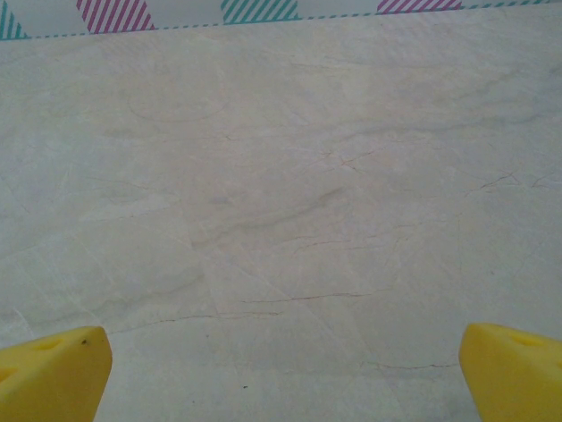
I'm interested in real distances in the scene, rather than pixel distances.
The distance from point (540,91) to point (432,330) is 211mm.
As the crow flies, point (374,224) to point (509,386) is 124mm.
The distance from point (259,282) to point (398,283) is 69mm.
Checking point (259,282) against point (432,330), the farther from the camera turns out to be point (259,282).
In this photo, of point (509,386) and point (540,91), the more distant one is point (540,91).
